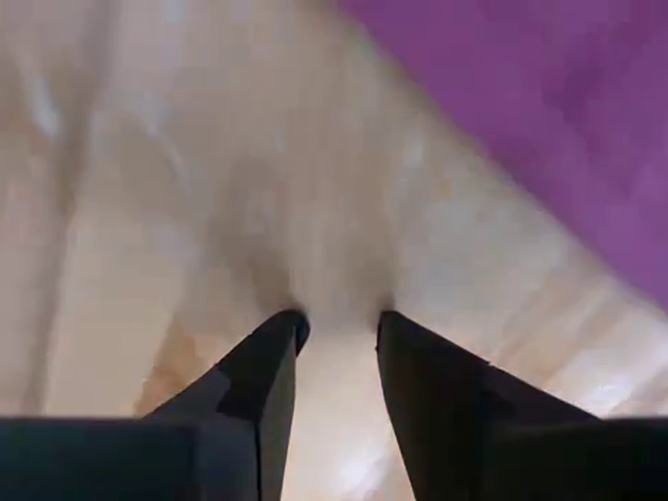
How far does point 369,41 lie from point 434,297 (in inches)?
2.28

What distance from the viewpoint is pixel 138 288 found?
93mm

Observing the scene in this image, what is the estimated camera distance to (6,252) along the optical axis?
3.32 inches

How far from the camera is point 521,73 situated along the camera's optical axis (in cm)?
8.1

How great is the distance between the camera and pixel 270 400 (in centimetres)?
6.5

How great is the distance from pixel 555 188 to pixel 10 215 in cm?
10.7

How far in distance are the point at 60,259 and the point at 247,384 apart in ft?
0.166

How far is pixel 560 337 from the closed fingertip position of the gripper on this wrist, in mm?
55

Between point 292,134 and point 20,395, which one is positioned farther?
point 20,395

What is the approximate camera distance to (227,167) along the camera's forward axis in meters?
0.082

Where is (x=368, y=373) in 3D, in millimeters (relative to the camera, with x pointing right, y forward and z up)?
(9, 117, -32)

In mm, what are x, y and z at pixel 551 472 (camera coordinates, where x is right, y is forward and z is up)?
(22, 48, -23)

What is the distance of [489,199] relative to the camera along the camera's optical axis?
0.094 metres

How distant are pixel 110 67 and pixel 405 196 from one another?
0.058 meters

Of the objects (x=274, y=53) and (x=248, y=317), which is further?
(x=248, y=317)

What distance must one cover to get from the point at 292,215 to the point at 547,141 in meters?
0.051

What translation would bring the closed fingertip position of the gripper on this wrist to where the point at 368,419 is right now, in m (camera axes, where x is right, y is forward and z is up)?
(0.007, 0.014, -0.026)

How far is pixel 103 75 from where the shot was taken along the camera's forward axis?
0.071 metres

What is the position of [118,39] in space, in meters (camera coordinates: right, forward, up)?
(-0.034, 0.069, 0.033)

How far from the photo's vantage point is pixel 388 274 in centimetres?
9.9

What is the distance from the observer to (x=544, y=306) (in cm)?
11.0

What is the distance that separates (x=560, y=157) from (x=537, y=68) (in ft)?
0.061

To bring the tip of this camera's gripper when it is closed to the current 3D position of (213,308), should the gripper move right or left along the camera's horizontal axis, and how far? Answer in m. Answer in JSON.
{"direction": "left", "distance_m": 0.029}

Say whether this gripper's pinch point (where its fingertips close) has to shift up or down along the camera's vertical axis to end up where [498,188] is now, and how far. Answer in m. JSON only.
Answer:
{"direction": "up", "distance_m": 0.032}
